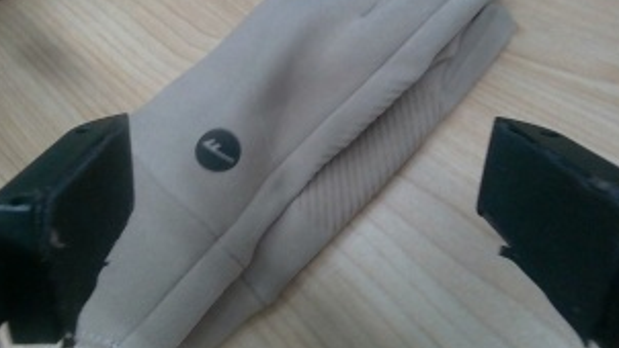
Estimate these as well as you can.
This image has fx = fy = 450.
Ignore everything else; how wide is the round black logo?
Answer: 14 mm
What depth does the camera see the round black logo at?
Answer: 144 mm
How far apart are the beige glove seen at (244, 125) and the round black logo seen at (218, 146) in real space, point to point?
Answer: 12 mm
